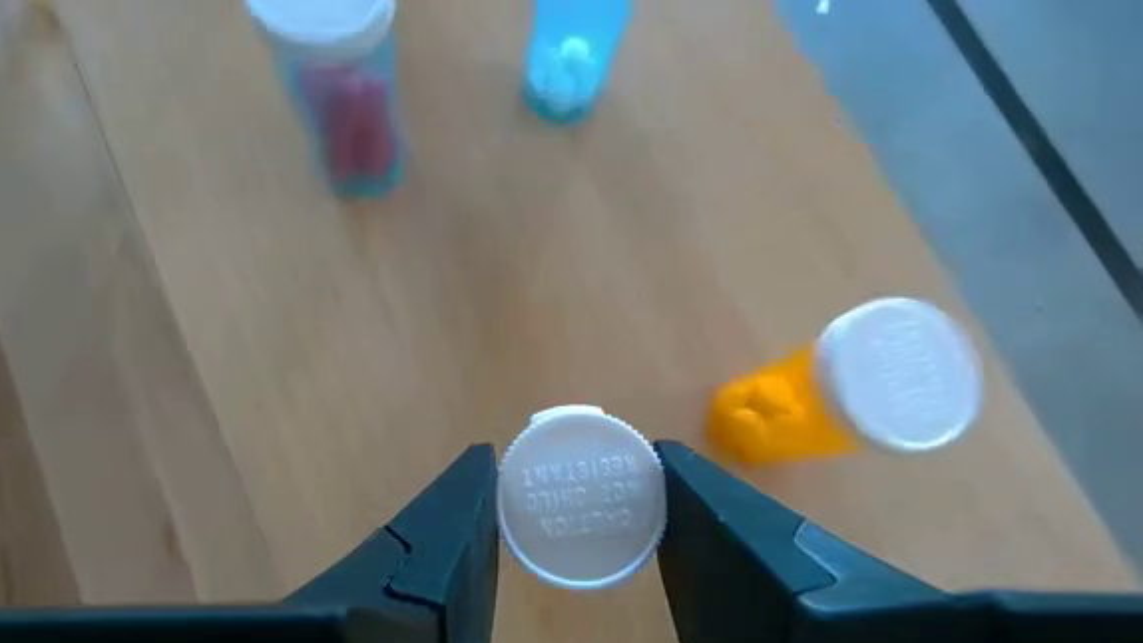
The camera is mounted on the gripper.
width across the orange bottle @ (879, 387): 0.023 metres
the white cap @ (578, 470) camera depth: 0.094 metres
